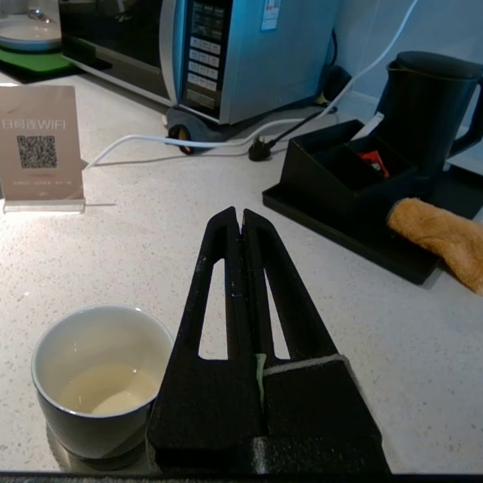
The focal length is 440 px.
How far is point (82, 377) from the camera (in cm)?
30.4
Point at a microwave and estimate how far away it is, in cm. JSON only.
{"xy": [223, 58], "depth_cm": 68.8}
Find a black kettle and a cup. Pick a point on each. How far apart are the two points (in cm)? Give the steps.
Black kettle: at (432, 82), depth ≈ 58.1 cm
Cup: at (104, 351), depth ≈ 30.8 cm
Gap across the image ≈ 47.5 cm
Depth gap = 58.1 - 30.8 = 27.3 cm
Distance = √(gap across the image² + depth gap²) = √(47.5² + 27.3²) = 54.8 cm
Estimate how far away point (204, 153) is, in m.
0.728
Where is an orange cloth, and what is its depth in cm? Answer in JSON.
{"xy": [479, 252], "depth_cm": 51.1}
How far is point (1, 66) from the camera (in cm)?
99.7
